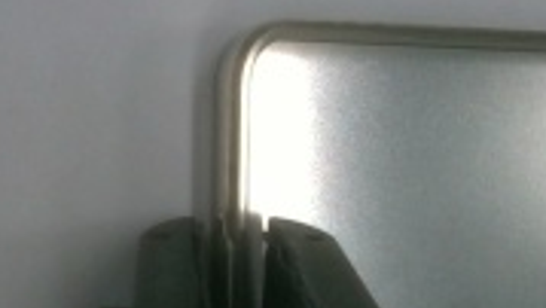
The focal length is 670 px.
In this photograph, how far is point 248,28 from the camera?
11.1cm

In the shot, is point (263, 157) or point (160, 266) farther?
point (263, 157)

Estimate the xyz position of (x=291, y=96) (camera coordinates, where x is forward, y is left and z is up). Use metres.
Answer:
(0.113, -0.003, 0.009)

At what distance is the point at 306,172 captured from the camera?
11.4 cm

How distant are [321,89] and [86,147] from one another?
4.0 centimetres

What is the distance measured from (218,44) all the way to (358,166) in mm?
32

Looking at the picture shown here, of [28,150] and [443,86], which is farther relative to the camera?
[443,86]

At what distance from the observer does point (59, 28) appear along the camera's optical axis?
99 millimetres

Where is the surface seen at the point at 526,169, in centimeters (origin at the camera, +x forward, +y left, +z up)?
(13.2, -4.6, -0.3)

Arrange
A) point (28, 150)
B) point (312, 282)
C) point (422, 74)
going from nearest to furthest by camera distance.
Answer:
1. point (312, 282)
2. point (28, 150)
3. point (422, 74)

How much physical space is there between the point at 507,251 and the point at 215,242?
2.38 inches

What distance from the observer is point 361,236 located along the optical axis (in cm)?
11.9

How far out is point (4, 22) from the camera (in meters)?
0.096

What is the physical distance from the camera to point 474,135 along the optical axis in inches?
5.02

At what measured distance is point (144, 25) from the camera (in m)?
0.104

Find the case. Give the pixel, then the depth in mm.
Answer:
(501,193), 130 mm

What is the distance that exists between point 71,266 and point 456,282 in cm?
7.0

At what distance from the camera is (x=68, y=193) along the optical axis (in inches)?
3.93
